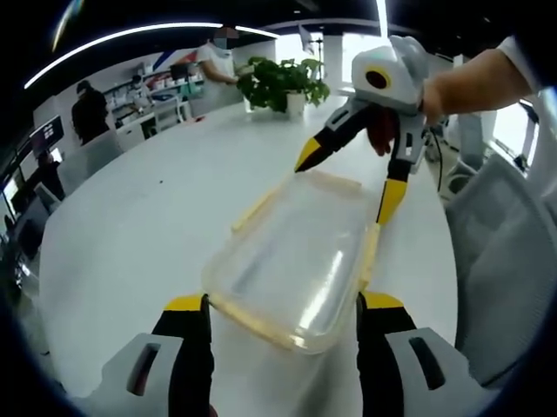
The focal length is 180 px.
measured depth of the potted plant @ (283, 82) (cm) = 58
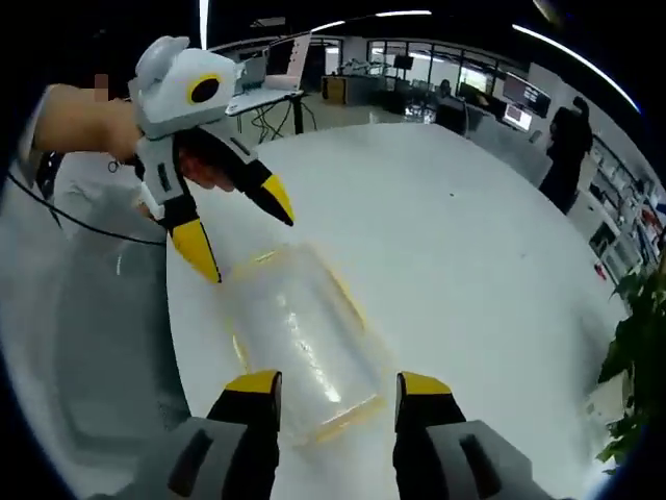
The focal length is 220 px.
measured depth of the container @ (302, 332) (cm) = 24
